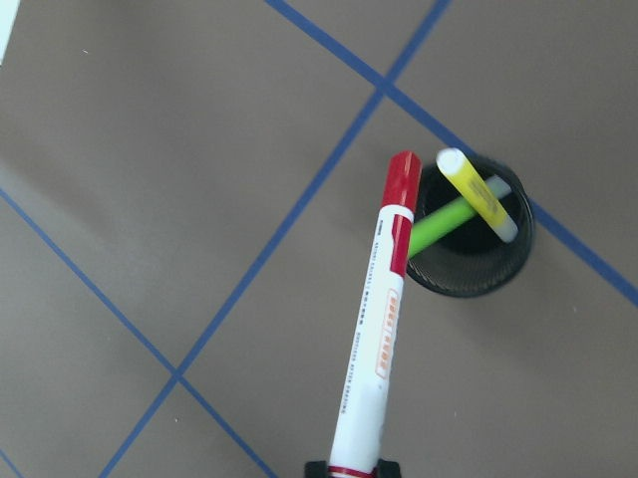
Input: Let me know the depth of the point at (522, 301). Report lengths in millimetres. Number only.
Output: 382
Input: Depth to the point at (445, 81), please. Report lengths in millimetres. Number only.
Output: 368
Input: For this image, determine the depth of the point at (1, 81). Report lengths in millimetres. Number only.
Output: 559
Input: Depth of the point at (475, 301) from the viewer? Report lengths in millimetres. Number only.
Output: 398
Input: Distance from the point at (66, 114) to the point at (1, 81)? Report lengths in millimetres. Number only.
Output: 111
